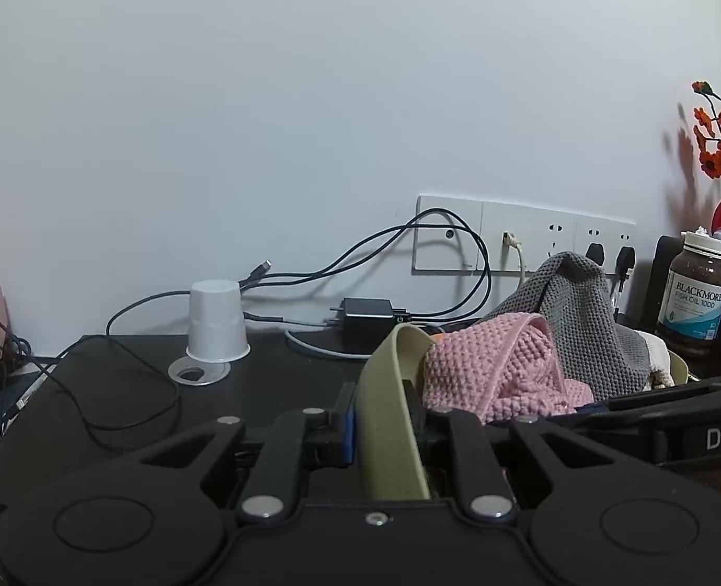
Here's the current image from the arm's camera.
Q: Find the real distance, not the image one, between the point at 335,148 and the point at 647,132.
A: About 57.0 centimetres apart.
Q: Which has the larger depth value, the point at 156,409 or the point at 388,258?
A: The point at 388,258.
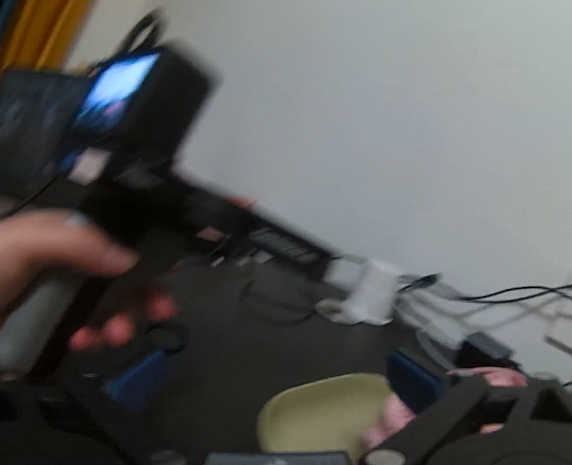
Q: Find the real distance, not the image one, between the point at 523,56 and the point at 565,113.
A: About 10.2 centimetres apart.
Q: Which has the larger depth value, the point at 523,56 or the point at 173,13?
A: The point at 173,13.
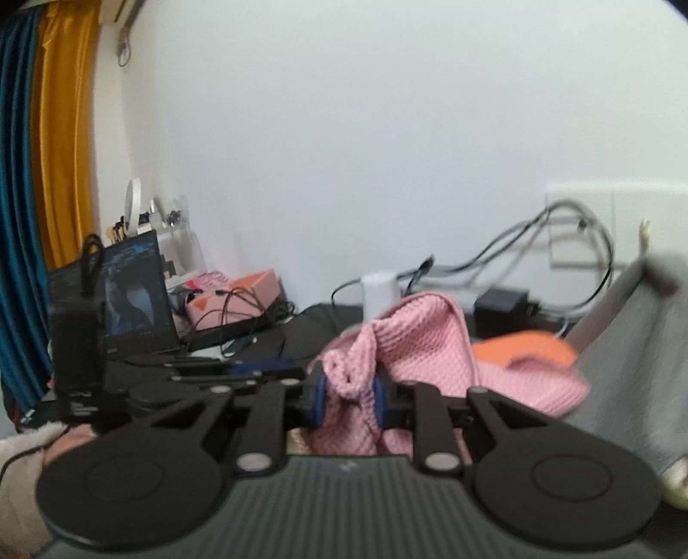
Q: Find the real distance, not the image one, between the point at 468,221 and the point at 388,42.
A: About 29.5 centimetres apart.
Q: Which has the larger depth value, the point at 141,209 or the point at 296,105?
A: The point at 141,209.
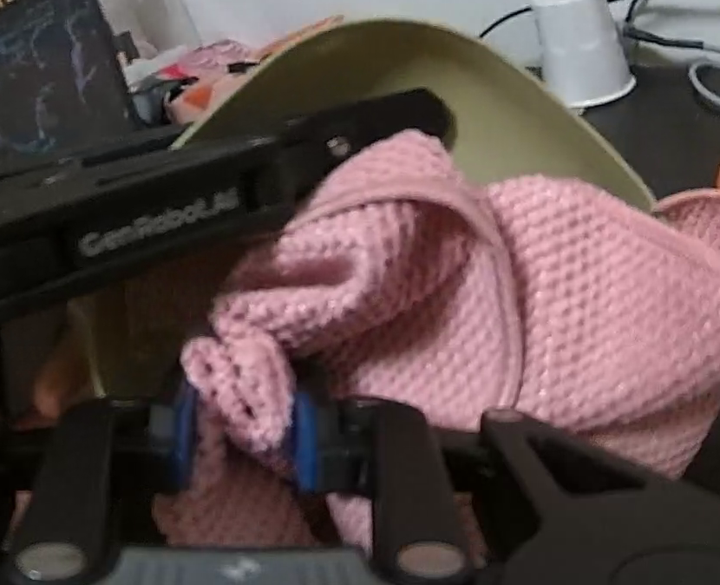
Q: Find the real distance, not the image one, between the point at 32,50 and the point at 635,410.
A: About 65.2 centimetres apart.
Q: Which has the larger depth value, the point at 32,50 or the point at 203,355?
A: The point at 32,50.
